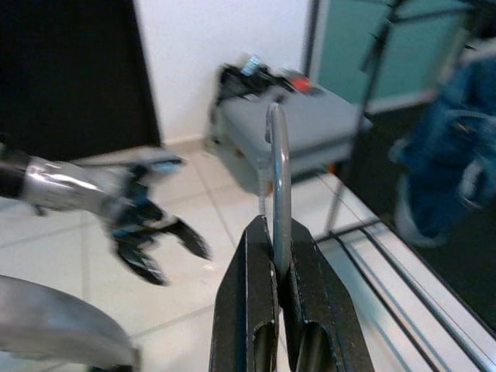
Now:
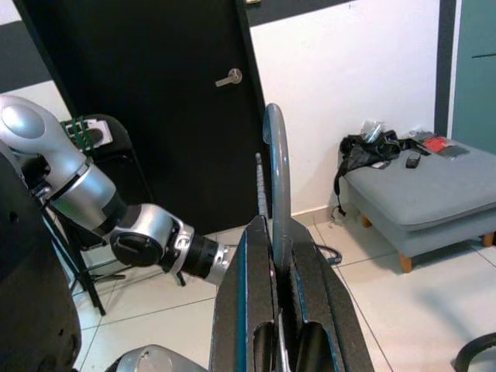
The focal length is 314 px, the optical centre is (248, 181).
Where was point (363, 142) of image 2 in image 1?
[239, 73]
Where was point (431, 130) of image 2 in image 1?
[298, 69]
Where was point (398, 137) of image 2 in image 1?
[270, 72]
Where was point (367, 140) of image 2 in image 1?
[243, 72]
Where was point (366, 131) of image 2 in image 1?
[241, 62]
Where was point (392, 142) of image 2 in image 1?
[264, 77]
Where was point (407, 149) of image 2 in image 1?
[276, 84]
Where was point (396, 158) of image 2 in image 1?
[266, 92]
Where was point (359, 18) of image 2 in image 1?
out of view
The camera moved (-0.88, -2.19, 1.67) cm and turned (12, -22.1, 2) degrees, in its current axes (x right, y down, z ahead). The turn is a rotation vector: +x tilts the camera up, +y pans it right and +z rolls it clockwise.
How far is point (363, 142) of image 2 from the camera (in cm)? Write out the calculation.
In image 1: (239, 73)
Lens distortion: small
Without the rotation = (239, 73) rotated by (-12, 22.1, -2) degrees = (360, 137)
Shift in y = 137 - 142 = -5 px, too small to triangulate
Depth ≈ 134.6 cm
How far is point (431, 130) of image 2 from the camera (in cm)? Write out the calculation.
In image 1: (298, 69)
Lens distortion: small
Without the rotation = (298, 69) rotated by (-12, 22.1, -2) degrees = (428, 125)
Shift in y = 125 - 130 = -5 px, too small to triangulate
Depth ≈ 142.6 cm
